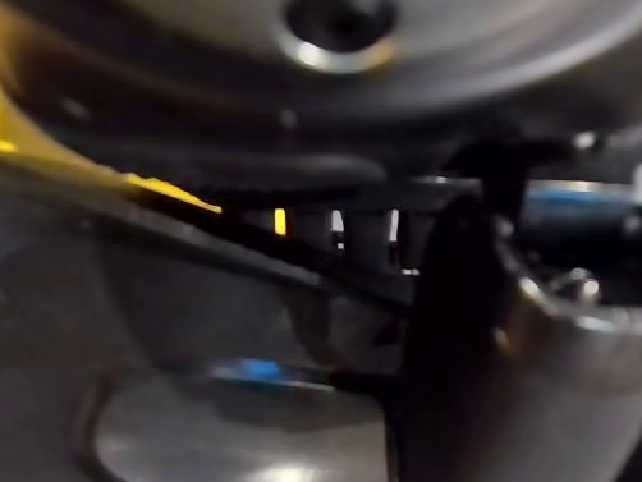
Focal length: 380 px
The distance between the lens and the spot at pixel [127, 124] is 54 millimeters.
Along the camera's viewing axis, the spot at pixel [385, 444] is 86 millimeters out.
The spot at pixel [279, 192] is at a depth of 67 millimeters.
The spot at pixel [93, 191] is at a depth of 70 millimeters.
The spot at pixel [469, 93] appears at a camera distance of 47 millimeters.
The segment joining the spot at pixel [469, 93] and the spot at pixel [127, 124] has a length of 44 millimeters.
